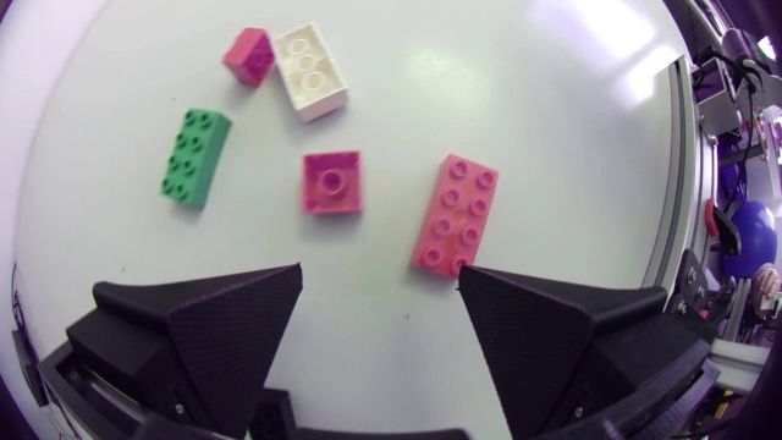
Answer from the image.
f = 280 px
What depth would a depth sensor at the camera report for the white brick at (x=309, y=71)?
15.2 centimeters
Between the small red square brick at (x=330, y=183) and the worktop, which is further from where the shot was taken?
the worktop
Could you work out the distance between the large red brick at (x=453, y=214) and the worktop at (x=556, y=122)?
11.4 centimeters
